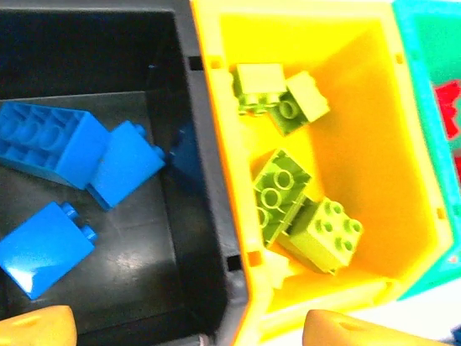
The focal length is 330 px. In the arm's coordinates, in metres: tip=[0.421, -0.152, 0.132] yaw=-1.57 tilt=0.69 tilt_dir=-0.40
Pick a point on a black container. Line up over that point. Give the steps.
Black container: pixel (213, 253)
Going straight down, the gripper lands at: (131, 290)
Gap right in the picture ≈ 0.025 m
Gap up in the picture ≈ 0.021 m
Picture right, in the arm's axes = (cos(yaw), sin(yaw)) = (cos(-1.57), sin(-1.57)) = (0.001, -1.000)
Picture up, in the arm's axes = (-sin(yaw), cos(yaw)) = (1.000, 0.001)
Move = gap right × picture right + gap up × picture up = 0.025 × (0.001, -1.000) + 0.021 × (1.000, 0.001) = (0.021, -0.025) m
New position = tip + move = (0.421, -0.152) + (0.021, -0.025) = (0.442, -0.177) m
Length of the move = √(0.021² + (-0.025)²) = 0.033 m
Lined up already (within 0.02 m)? 0.033 ≥ 0.02, so no
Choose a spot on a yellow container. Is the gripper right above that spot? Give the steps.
Yellow container: pixel (377, 126)
Going straight down, the gripper lands at: (131, 290)
Gap right in the picture ≈ 0.133 m
Gap up in the picture ≈ 0.097 m
Picture right, in the arm's axes = (cos(yaw), sin(yaw)) = (cos(-1.57), sin(-1.57)) = (0.001, -1.000)
Picture up, in the arm's axes = (-sin(yaw), cos(yaw)) = (1.000, 0.001)
Move = gap right × picture right + gap up × picture up = 0.133 × (0.001, -1.000) + 0.097 × (1.000, 0.001) = (0.097, -0.133) m
New position = tip + move = (0.421, -0.152) + (0.097, -0.133) = (0.518, -0.285) m
Length of the move = √(0.097² + (-0.133)²) = 0.165 m
Lined up (within 0.02 m)? 0.165 ≥ 0.02, so no
